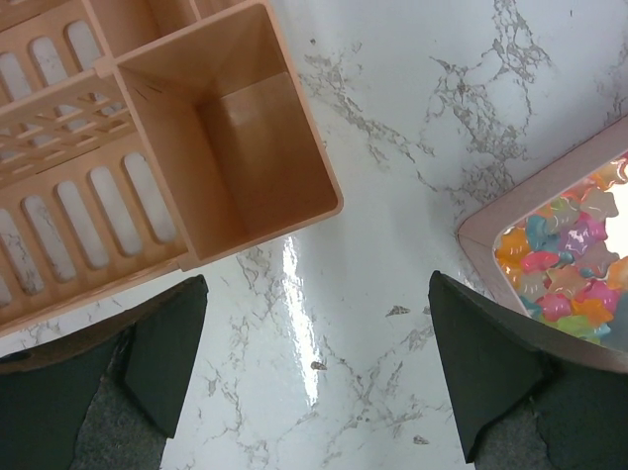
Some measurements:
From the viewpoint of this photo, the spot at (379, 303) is ten inches away.
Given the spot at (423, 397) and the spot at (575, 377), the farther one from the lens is the spot at (423, 397).
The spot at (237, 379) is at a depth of ten inches.
